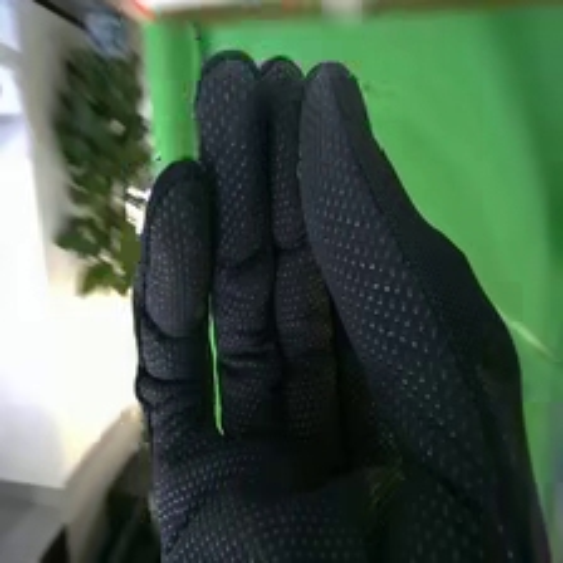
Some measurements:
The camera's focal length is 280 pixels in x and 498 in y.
the spot at x=26, y=209 depth estimate ... 7.1ft.
can see the leafy plant ... Yes.
the spot at x=111, y=473 camera depth ... 9.0ft.
